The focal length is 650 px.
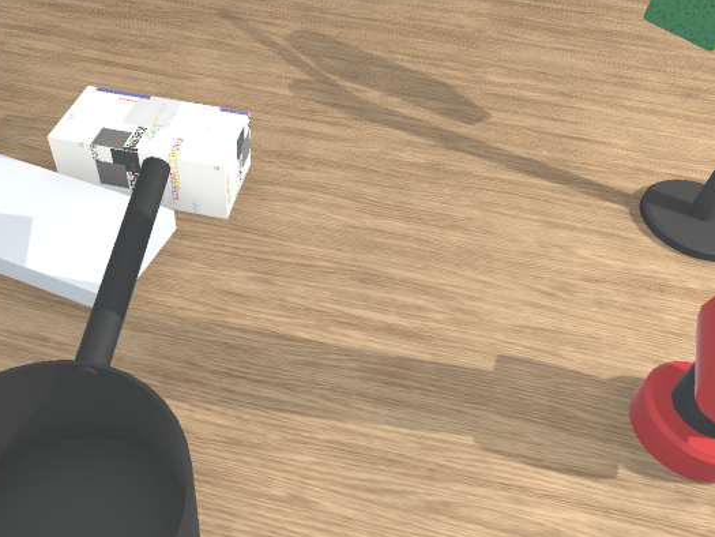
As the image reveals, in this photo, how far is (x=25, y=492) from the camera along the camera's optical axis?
0.423 m

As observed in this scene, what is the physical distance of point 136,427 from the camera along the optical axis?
0.431m

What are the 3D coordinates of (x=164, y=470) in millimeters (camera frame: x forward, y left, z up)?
(444, 134, -140)

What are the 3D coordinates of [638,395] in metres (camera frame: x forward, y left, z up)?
(0.511, -0.211, -0.096)

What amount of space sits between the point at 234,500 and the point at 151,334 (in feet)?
0.511

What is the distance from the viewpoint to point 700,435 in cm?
47.7

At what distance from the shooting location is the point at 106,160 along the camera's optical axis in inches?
22.87

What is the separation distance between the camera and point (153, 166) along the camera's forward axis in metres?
0.471

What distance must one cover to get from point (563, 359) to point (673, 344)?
0.103 m

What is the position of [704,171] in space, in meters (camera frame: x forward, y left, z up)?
(0.745, -0.384, 0.109)

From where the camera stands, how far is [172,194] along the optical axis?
1.973ft

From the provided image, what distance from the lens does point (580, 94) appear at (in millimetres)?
827

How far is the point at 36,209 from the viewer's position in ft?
1.849

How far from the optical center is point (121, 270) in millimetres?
425
